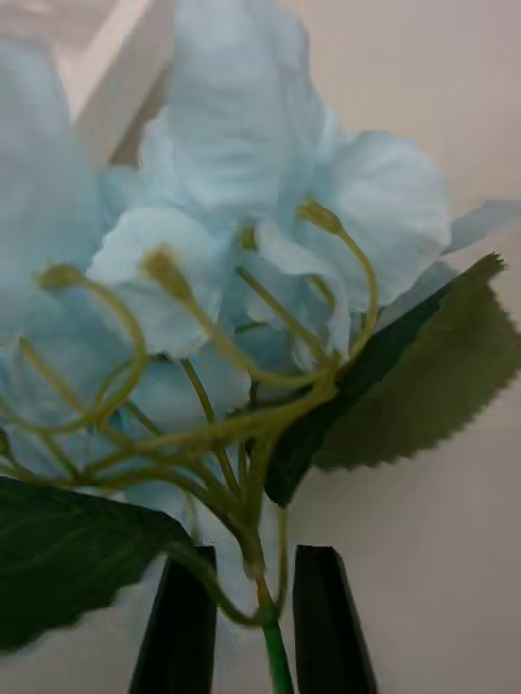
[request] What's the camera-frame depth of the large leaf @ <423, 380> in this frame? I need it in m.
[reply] It's about 0.139 metres away.
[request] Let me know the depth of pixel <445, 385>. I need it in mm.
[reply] Somewhere near 138 millimetres.
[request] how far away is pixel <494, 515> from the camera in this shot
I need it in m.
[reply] Roughly 0.130 metres.
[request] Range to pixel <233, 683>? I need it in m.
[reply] Maybe 0.127 metres.
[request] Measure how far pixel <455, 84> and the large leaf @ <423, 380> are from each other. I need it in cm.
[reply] 13.0 centimetres
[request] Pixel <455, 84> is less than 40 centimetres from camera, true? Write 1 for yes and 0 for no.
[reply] 1
